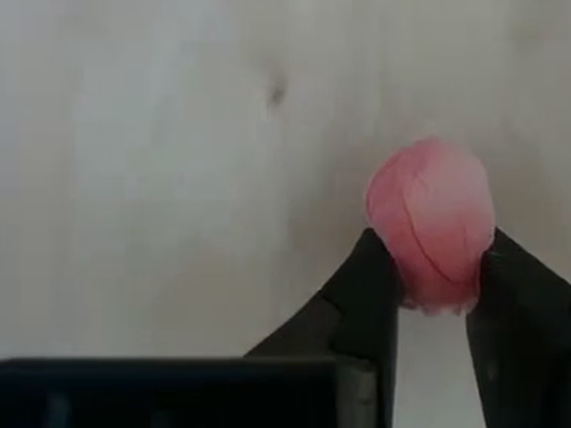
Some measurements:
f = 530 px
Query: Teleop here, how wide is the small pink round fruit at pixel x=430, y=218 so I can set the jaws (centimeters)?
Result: To fit around the small pink round fruit at pixel x=430, y=218, the fingers should spread 2.3 centimeters.
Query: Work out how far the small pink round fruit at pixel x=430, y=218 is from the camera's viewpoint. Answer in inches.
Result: The z-distance from the camera to the small pink round fruit at pixel x=430, y=218 is 3.7 inches.
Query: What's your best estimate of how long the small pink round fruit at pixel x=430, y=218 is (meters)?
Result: Measured along its longest side, the small pink round fruit at pixel x=430, y=218 is about 0.032 meters.
